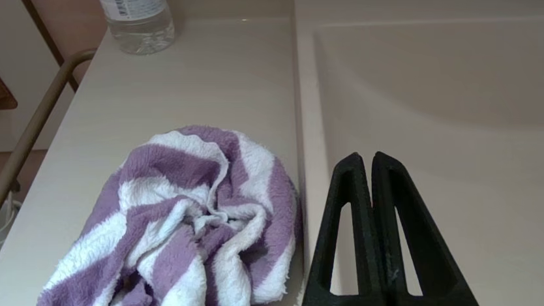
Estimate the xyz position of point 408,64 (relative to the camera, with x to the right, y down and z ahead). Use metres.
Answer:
(0.145, -0.094, 0.443)

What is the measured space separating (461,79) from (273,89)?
20.3cm

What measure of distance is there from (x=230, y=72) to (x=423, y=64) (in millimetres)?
212

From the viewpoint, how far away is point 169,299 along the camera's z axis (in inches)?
8.18

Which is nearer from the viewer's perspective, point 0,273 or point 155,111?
point 0,273

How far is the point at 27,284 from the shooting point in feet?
1.036

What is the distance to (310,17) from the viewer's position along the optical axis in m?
0.445

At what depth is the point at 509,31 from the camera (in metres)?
0.419

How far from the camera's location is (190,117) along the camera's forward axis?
1.458 ft

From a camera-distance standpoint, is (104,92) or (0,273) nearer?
(0,273)

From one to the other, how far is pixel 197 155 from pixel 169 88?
190mm

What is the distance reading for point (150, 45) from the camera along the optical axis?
528 mm

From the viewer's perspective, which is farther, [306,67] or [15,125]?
[15,125]

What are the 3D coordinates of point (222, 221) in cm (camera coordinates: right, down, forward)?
(-3.0, 4.3, 27.1)

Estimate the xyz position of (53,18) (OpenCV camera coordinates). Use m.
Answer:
(-0.279, -0.172, 0.606)

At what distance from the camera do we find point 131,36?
51.5cm

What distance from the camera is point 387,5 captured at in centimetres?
45.1

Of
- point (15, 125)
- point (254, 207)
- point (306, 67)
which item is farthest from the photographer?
point (15, 125)

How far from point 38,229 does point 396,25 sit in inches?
14.47

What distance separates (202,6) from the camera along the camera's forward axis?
563 mm

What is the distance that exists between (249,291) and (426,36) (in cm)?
32.6

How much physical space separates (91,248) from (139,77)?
288 millimetres

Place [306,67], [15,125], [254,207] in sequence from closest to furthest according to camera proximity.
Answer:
[254,207] → [306,67] → [15,125]
